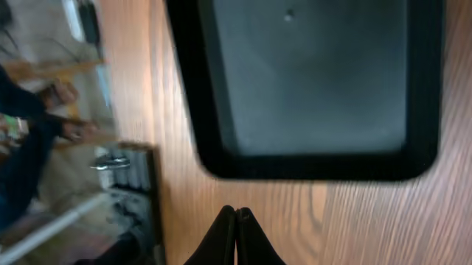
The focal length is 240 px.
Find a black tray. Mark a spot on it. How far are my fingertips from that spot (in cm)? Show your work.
Where the fingertips would meet: pixel (234, 217), depth ≈ 9.5 cm
Black tray: pixel (310, 73), depth ≈ 21.1 cm
Forward = object depth - fingertip depth = 21.1 - 9.5 = 11.6 cm
Right of the fingertips ≈ 6.6 cm
Down from the fingertips ≈ -8.6 cm
Total distance = √(forward² + right² + down²) = √(11.6² + 6.6² + (-8.6)²) = 15.9 cm
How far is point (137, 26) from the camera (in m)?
0.262
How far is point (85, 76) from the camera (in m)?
1.056
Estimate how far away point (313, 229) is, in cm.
25.3
